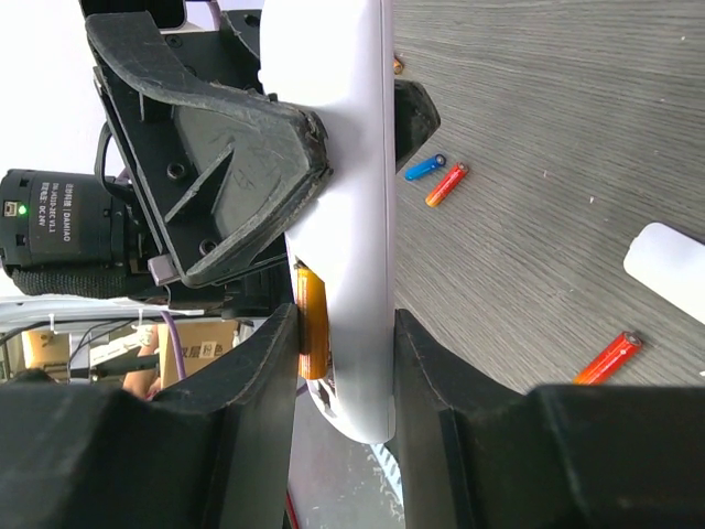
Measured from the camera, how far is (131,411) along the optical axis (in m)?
0.041

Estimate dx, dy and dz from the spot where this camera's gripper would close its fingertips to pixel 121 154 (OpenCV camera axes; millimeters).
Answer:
(-87, -60, 15)

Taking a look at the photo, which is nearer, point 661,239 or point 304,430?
point 661,239

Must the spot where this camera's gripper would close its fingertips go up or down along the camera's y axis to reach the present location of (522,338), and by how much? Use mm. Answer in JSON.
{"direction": "down", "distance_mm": 28}

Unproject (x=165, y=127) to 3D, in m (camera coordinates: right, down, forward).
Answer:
(-0.066, -0.048, 0.150)

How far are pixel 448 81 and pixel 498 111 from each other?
6.3cm

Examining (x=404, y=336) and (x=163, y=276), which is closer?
(x=404, y=336)

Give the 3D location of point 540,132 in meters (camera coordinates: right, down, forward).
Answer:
(0.110, -0.078, 0.253)

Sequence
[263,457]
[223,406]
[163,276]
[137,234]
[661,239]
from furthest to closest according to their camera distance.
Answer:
[137,234] → [661,239] → [163,276] → [263,457] → [223,406]

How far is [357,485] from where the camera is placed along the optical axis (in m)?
0.448

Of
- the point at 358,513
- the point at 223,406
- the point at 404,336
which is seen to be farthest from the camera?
the point at 358,513

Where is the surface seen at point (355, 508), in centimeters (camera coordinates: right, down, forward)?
(0.1, 25.8, 45.2)

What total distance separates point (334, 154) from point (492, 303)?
0.715ft

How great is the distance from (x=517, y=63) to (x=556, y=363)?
18.4 centimetres

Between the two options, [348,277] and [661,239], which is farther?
[661,239]

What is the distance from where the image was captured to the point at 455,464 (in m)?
0.056

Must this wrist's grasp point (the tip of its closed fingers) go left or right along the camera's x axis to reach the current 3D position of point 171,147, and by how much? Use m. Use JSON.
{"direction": "left", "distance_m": 0.061}

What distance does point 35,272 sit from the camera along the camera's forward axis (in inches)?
8.14

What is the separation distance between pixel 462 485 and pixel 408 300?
1.035 ft

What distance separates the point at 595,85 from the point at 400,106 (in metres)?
0.175

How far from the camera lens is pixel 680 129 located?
0.188 m

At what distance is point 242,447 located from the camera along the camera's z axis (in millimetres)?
71

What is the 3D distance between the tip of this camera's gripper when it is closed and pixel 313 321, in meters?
0.021

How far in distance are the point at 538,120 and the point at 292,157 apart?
8.37 inches

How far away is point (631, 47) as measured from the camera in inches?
8.13

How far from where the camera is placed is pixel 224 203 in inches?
5.28

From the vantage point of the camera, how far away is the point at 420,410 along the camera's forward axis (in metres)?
0.083
